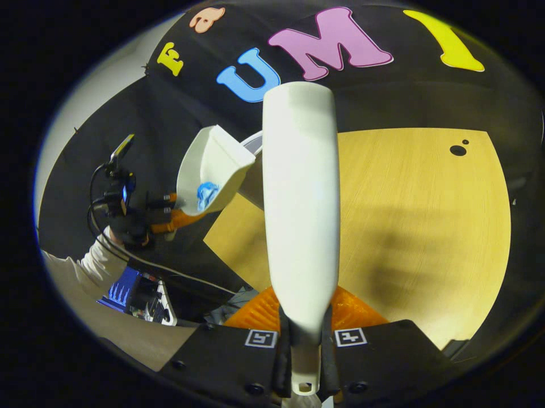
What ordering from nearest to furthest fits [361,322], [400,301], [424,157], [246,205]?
[361,322], [400,301], [424,157], [246,205]

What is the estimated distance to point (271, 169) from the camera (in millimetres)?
85

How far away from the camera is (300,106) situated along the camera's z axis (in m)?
0.077

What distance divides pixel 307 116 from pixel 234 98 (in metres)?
0.761

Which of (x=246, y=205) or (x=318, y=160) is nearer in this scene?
(x=318, y=160)

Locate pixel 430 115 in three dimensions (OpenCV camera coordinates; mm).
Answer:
(560, -389, 397)

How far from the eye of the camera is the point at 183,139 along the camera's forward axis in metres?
0.709

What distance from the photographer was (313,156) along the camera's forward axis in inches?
3.07

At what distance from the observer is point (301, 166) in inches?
3.08

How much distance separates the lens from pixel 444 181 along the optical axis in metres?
0.326

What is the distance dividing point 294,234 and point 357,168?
563 millimetres

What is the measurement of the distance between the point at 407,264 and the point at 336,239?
1.166 ft

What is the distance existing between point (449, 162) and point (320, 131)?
0.574m

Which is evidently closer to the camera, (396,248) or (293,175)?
(293,175)

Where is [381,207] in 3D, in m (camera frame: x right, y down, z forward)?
(0.289, 0.010, 0.420)

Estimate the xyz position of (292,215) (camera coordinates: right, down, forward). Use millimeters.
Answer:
(9, 6, 81)

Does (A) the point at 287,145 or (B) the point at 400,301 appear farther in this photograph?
(B) the point at 400,301

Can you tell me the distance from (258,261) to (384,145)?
644mm

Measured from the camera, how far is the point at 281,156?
0.266ft

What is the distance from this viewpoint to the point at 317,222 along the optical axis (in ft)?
0.260

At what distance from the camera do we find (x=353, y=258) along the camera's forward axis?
15.38 inches

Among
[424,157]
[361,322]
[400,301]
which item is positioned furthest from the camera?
[424,157]

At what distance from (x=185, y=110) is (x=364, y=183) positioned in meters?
0.782
